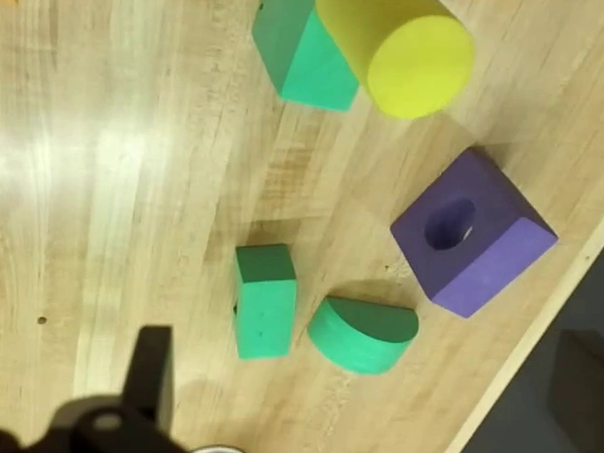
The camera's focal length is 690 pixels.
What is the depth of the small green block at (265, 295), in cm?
49.7
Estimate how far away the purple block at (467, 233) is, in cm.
41.2
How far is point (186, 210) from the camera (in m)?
0.445
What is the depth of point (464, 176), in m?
0.443
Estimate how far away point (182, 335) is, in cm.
52.0
